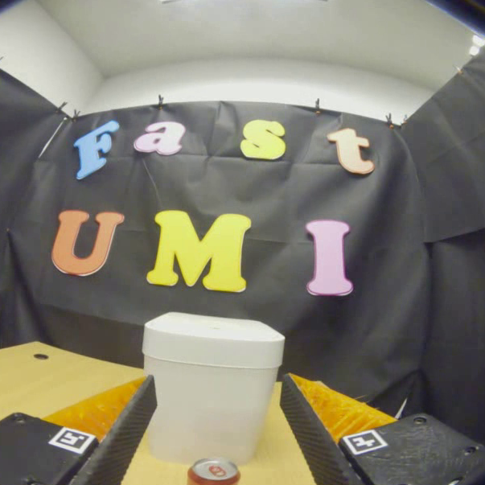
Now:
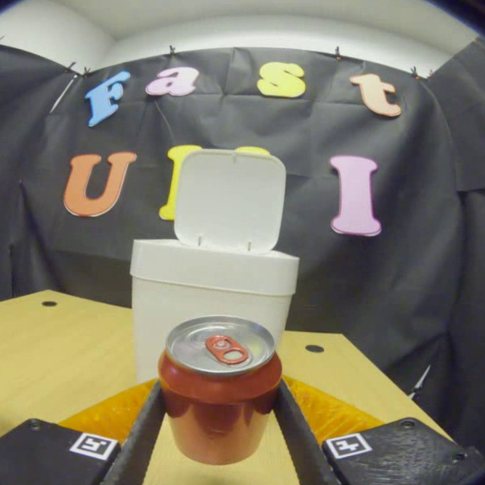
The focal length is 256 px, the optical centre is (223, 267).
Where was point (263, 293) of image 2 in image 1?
[253, 367]
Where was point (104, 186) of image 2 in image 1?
[92, 246]
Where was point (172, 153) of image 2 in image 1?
[159, 218]
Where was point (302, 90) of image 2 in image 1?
[282, 151]
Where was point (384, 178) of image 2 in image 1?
[356, 238]
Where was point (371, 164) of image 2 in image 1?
[344, 227]
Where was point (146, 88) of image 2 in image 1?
[134, 144]
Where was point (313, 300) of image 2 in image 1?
[293, 354]
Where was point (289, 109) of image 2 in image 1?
[270, 173]
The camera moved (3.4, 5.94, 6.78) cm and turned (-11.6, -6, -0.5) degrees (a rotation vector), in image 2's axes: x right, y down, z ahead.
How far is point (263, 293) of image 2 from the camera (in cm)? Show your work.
Match in image 1: (253, 367)
Lens distortion: too large to triangulate
Depth by eye: about 27.5 cm
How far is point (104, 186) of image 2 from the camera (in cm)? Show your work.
Match in image 1: (92, 246)
Lens distortion: too large to triangulate
Depth by eye: about 85.1 cm
